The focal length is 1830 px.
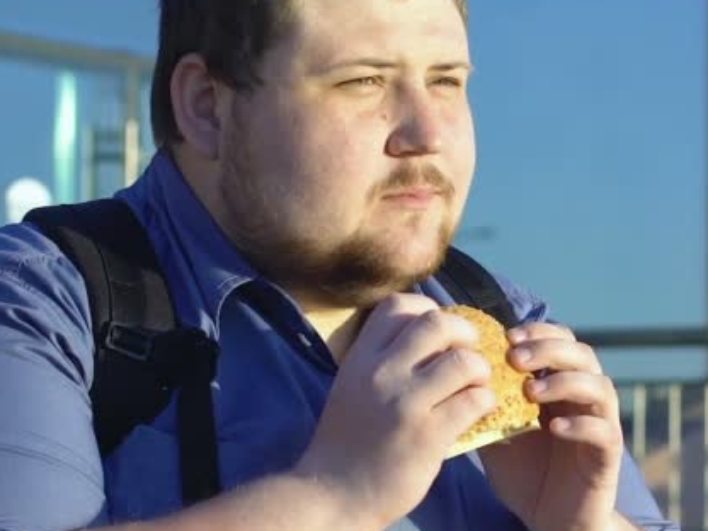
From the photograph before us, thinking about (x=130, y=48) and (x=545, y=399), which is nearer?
(x=545, y=399)

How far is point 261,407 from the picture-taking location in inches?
79.2

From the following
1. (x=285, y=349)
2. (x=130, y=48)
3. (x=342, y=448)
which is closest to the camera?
(x=342, y=448)

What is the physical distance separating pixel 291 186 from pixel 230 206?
0.40 ft

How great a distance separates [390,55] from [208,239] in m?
0.31

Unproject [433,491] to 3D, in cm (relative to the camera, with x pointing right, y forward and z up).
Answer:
(9, 209, -26)

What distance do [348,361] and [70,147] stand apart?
5.34 metres

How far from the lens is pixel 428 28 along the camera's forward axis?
209 centimetres

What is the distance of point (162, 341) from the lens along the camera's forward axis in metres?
1.94

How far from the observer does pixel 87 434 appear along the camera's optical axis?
1843 millimetres

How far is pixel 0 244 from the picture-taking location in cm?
198

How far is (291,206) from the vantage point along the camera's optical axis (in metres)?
2.08

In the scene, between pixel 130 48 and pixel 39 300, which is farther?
pixel 130 48

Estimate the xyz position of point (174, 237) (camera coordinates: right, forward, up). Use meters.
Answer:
(-0.21, 2.15, 0.03)

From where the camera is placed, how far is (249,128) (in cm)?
212

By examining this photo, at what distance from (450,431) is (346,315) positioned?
1.46 feet

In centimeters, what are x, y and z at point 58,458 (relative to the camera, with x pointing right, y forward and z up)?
(-29, 178, -19)

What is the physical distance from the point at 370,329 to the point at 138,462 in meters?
0.28

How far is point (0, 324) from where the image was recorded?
1846 millimetres

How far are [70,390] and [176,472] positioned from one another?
0.48 ft

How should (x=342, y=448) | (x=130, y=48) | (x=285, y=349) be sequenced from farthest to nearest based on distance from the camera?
(x=130, y=48)
(x=285, y=349)
(x=342, y=448)

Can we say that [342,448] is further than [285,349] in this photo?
No

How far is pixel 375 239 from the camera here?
6.74ft
